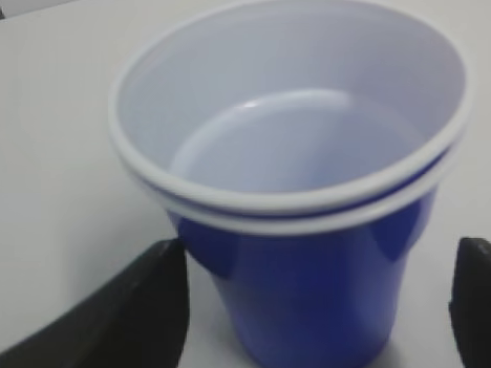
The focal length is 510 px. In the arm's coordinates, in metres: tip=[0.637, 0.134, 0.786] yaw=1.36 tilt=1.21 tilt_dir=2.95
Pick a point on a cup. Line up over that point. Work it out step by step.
Cup: at (290, 147)
Where the gripper would land: (324, 363)
Gap right in the image ~ -0.008 m
Gap up in the image ~ 0.035 m
Image right, in the arm's axes = (cos(yaw), sin(yaw)) = (cos(1.36), sin(1.36)) = (0.209, 0.978)
Image up, in the arm's axes = (-sin(yaw), cos(yaw)) = (-0.978, 0.209)
Move = gap right * image right + gap up * image up = -0.008 * (0.209, 0.978) + 0.035 * (-0.978, 0.209) = (-0.036, -0.001) m
New position = tip + move = (0.637, 0.134) + (-0.036, -0.001) = (0.601, 0.133) m
Distance to move = sqrt((-0.036)**2 + (-0.001)**2) = 0.036 m
Lined up to begin with (within 0.02 m)? 0.036 >= 0.02, so no
